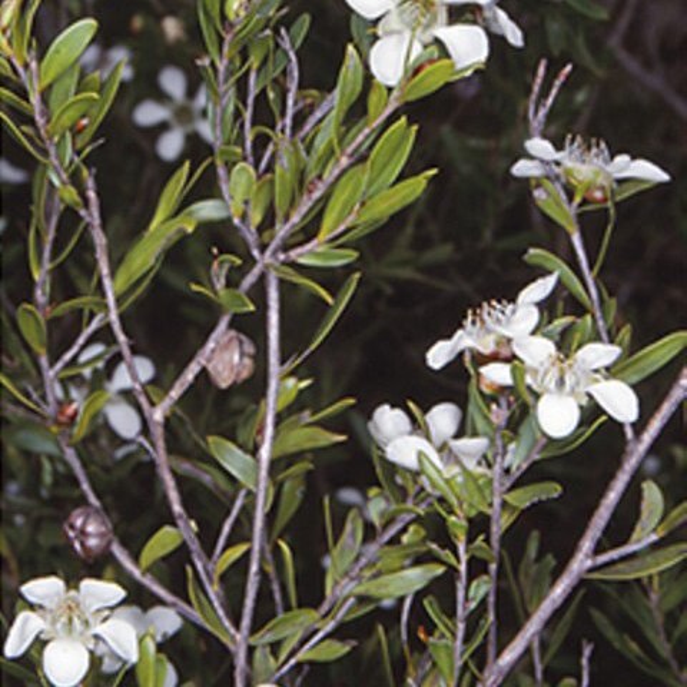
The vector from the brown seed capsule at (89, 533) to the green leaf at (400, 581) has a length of 4.6 centimetres.
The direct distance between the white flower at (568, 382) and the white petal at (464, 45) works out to 4.8 centimetres.
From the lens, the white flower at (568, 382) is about 30.0 centimetres away.
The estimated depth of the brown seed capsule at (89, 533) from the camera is 32.3 centimetres.
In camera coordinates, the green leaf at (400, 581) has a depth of 31.5 centimetres.
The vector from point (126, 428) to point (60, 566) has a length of 2.7 centimetres.
